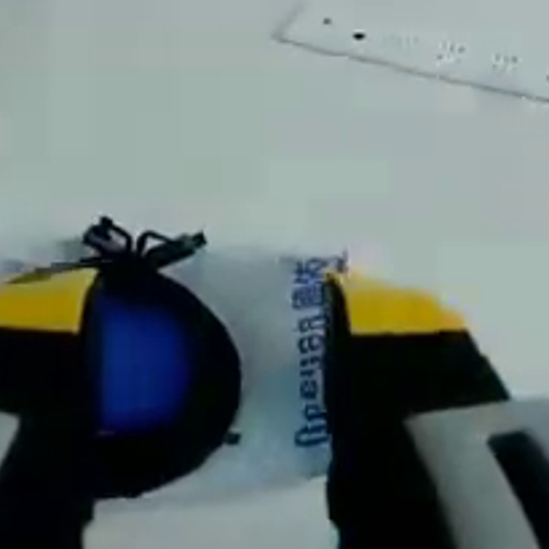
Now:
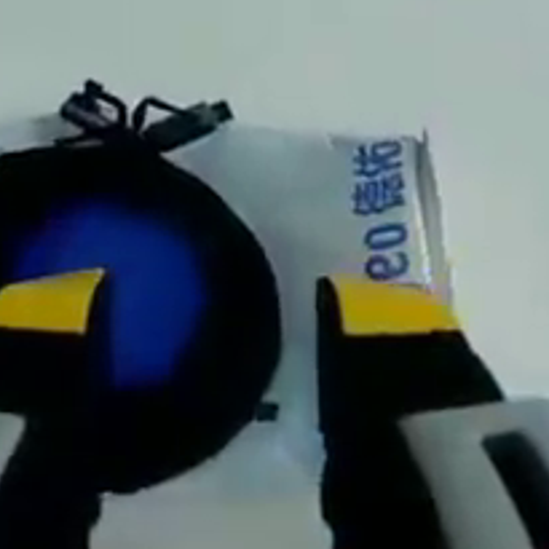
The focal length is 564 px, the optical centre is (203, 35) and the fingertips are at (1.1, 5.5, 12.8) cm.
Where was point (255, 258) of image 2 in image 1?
[225, 341]
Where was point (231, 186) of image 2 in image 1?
[209, 291]
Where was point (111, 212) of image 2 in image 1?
[124, 311]
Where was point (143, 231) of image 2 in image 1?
[141, 320]
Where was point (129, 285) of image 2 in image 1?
[124, 352]
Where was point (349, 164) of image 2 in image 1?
[290, 275]
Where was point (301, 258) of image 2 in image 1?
[257, 339]
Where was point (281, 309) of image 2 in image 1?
[242, 375]
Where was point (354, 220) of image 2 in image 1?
[293, 313]
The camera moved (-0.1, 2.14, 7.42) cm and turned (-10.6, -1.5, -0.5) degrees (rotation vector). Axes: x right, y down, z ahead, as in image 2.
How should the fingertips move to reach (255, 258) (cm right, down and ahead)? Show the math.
In image 1: (225, 341)
Lens distortion: too large to triangulate
Depth by eye ≈ 14.3 cm
Right of the camera ≈ 1.4 cm
Down from the camera ≈ 6.0 cm
Offset = (right, down, depth) - fingertips = (1.4, 6.0, 14.3) - (1.1, 5.5, 12.8) = (0.3, 0.5, 1.5) cm
If I closed now, would that point be between the fingertips? no
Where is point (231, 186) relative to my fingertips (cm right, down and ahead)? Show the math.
In image 1: (209, 291)
Lens distortion: too large to triangulate
Depth by eye ≈ 17.4 cm
Right of the camera = (x - centre x) · depth / focal length = (231 - 203) · 17.4 / 564 = 0.9 cm
Down from the camera = (y - centre y) · depth / focal length = (186 - 35) · 17.4 / 564 = 4.7 cm
Offset = (right, down, depth) - fingertips = (0.9, 4.7, 17.4) - (1.1, 5.5, 12.8) = (-0.2, -0.8, 4.6) cm
If I closed now, would that point be between the fingertips? no
